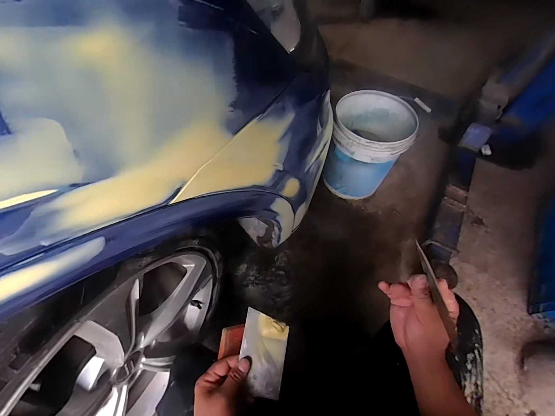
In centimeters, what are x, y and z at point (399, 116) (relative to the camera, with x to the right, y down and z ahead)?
(46.2, -34.8, 97.5)

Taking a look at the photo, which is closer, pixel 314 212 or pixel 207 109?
pixel 207 109

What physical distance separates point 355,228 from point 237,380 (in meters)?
0.780

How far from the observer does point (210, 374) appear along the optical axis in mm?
403

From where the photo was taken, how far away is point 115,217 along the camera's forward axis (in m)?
0.187

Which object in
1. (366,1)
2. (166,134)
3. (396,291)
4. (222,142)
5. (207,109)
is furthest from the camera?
(366,1)

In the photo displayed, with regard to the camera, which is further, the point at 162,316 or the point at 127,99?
the point at 162,316

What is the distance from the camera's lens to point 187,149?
0.209m

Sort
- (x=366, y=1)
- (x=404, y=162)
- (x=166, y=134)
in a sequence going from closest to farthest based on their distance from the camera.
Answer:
(x=166, y=134), (x=404, y=162), (x=366, y=1)

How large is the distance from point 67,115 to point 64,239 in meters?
0.077

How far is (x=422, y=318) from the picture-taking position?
1.146 feet

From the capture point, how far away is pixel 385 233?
1044 mm

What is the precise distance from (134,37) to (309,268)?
961mm

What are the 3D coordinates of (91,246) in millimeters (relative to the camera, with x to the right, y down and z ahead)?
(-133, 28, 183)

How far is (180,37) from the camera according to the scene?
0.183 metres

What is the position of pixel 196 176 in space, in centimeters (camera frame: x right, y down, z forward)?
(-7.2, -2.8, 22.6)

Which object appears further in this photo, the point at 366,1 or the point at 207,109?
the point at 366,1

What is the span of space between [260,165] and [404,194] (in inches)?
40.49

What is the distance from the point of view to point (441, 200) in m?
1.019

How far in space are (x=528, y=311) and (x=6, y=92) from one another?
1.352 m

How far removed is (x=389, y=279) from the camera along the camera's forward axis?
0.960 meters

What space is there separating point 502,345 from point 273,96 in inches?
44.27

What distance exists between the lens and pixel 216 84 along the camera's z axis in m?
0.212
